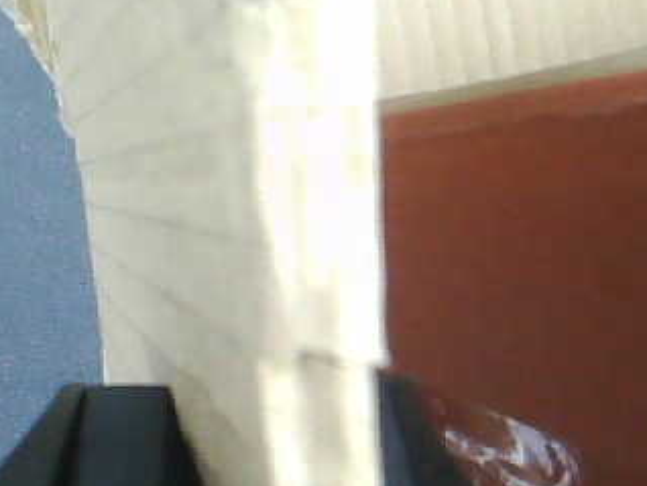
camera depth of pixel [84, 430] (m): 0.10
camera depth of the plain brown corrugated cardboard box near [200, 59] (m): 0.09
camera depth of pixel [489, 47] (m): 0.26
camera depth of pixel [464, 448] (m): 0.23
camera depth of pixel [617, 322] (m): 0.16
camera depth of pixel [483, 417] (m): 0.22
